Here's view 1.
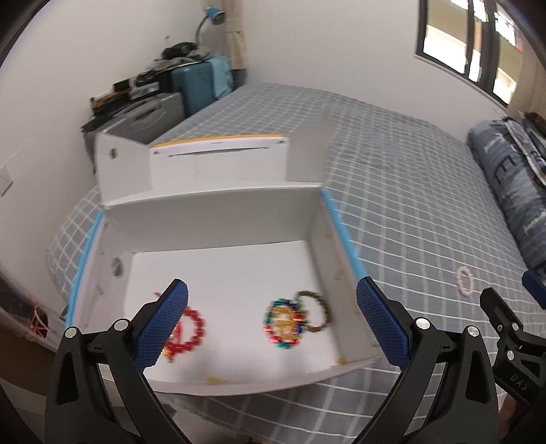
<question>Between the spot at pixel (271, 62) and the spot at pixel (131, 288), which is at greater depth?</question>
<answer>the spot at pixel (271, 62)</answer>
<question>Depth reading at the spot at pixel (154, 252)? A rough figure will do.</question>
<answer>0.33 m, roughly.</answer>
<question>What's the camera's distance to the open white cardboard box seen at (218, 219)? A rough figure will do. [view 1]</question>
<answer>About 0.30 m from the camera.</answer>
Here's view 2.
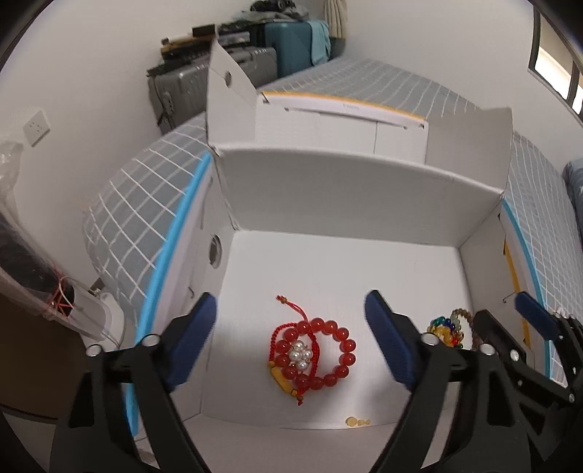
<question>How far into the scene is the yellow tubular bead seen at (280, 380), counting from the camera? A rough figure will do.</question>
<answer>Looks like 0.18 m.</answer>
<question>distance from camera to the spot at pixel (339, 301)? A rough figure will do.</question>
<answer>Somewhere near 0.23 m.</answer>
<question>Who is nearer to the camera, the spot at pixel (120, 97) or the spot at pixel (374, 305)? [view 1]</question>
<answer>I'd say the spot at pixel (374, 305).</answer>
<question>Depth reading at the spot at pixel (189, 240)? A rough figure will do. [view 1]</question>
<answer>Its depth is about 0.33 m.</answer>
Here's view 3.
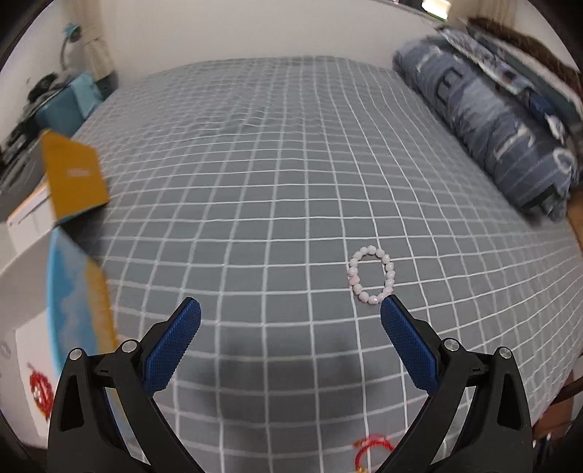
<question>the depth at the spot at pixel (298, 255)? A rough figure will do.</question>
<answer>Roughly 0.28 m from the viewpoint.</answer>
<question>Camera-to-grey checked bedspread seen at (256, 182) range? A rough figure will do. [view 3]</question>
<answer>Roughly 0.36 m.</answer>
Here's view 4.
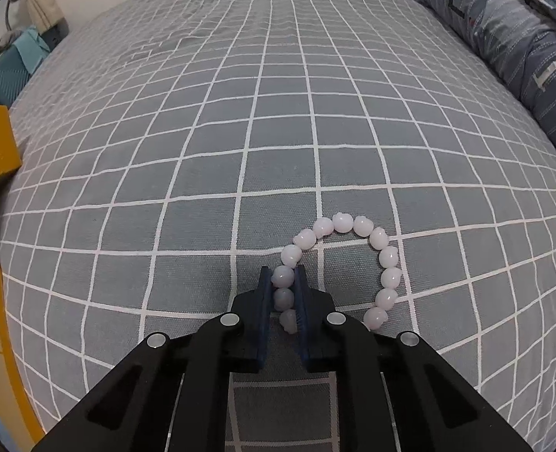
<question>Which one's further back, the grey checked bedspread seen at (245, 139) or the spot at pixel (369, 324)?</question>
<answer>The grey checked bedspread seen at (245, 139) lies farther out.</answer>
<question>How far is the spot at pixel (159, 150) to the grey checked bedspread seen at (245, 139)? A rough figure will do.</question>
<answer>Just about 0.07 m.</answer>
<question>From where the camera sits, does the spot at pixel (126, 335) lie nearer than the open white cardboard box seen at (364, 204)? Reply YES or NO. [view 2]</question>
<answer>NO</answer>
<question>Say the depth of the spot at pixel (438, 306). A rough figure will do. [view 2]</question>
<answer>That's 0.22 m.</answer>
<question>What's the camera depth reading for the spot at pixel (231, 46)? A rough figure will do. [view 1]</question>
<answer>I'd estimate 0.83 m.</answer>
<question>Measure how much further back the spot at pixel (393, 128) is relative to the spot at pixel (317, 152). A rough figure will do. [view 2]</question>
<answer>Estimated 0.18 m.</answer>
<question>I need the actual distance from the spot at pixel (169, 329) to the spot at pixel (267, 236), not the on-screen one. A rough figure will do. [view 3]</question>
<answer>The distance is about 0.22 m.</answer>
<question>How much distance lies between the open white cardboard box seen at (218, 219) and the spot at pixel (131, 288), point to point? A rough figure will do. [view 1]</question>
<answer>Around 0.20 m, point to point.</answer>
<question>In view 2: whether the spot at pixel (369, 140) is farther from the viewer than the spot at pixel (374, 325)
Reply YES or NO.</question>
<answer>YES</answer>
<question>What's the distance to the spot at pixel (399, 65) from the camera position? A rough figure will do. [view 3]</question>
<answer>Roughly 0.70 m from the viewpoint.</answer>
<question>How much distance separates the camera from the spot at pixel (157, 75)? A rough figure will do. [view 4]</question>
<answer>I'd say 0.23 m.</answer>
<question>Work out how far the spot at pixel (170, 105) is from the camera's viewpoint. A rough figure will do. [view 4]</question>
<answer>Roughly 0.20 m.</answer>
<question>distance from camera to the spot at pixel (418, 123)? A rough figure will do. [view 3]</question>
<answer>Looks like 0.56 m.</answer>
